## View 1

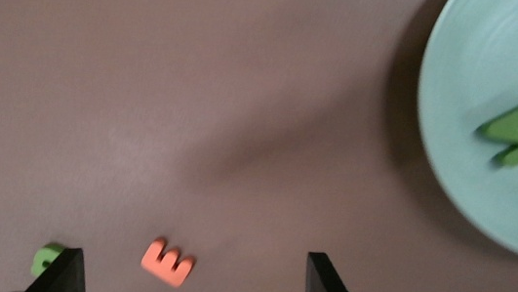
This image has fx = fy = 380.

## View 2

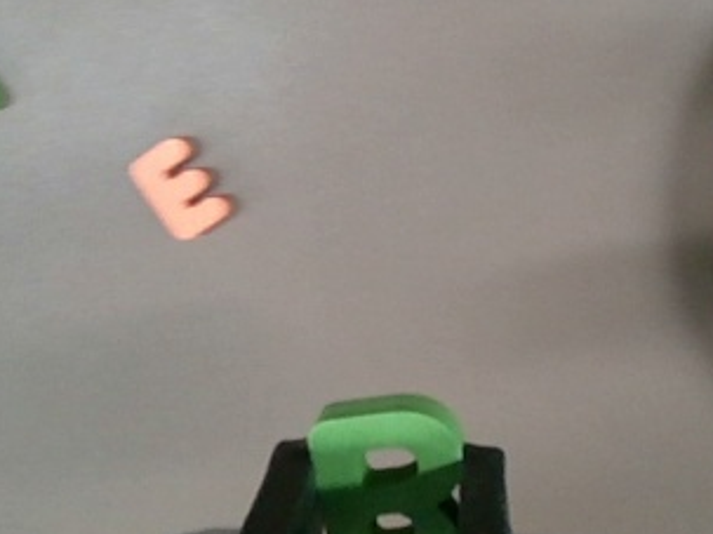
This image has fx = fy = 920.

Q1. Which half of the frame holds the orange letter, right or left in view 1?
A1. Left.

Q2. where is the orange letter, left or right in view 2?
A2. Left.

